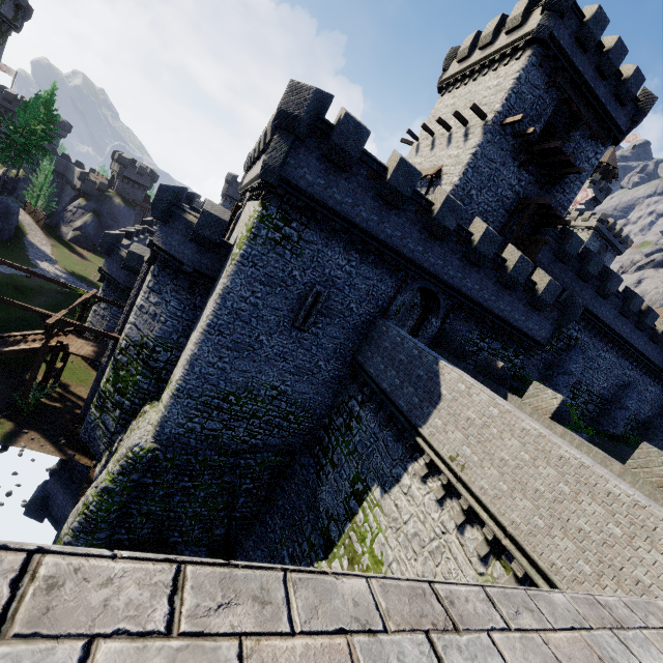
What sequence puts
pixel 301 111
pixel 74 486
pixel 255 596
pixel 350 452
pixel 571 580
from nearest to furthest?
pixel 255 596
pixel 571 580
pixel 301 111
pixel 350 452
pixel 74 486

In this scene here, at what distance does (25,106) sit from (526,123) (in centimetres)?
5626

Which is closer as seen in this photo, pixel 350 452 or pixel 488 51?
pixel 350 452

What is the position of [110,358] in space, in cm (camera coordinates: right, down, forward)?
(-1483, 184, 2223)

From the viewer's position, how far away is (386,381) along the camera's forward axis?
587 inches

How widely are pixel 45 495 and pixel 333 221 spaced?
25310 millimetres

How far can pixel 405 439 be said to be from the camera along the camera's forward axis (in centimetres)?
1330

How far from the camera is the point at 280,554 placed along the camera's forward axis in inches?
652

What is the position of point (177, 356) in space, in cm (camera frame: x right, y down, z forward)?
(-919, 152, 1981)

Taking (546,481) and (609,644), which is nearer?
(609,644)

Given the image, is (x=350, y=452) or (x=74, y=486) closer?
(x=350, y=452)

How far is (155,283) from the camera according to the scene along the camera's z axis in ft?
63.5

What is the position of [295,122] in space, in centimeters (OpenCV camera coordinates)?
(-141, -822, 1305)

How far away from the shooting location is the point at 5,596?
2.55 ft

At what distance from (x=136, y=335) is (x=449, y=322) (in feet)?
61.3

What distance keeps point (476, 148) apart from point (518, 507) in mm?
21350

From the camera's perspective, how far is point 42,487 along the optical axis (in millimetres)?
22000

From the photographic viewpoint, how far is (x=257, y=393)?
57.2ft

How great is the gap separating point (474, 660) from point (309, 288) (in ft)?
50.9

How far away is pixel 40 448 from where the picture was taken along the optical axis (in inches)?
758

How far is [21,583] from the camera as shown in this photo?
0.81 meters

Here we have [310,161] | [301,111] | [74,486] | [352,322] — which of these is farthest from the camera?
[74,486]

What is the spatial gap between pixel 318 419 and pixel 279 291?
25.9ft
